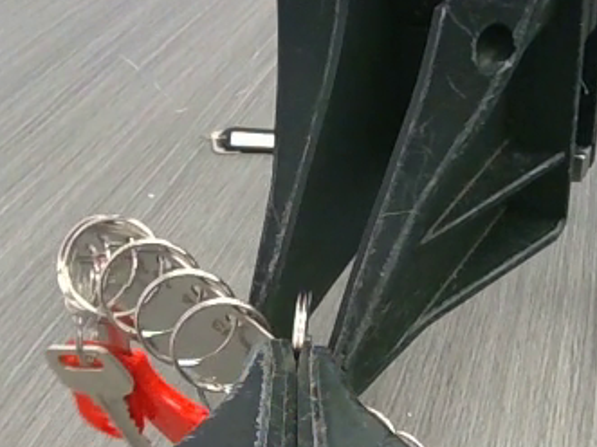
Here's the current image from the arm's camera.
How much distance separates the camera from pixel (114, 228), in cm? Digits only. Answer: 16
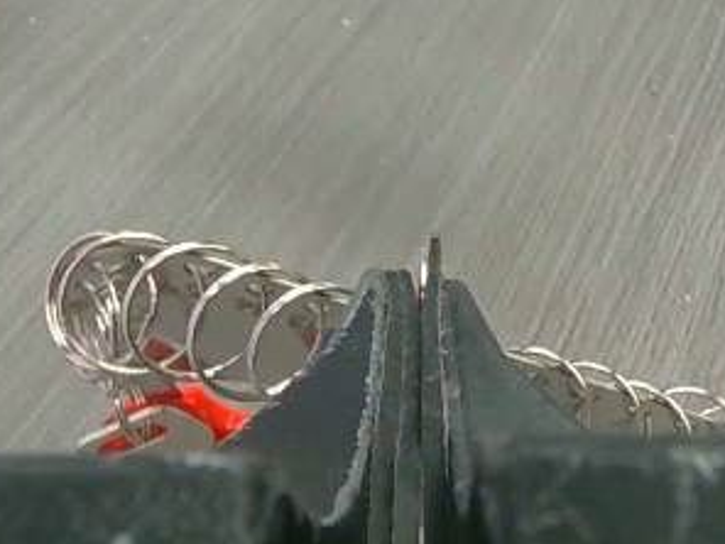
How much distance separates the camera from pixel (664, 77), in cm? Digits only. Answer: 38
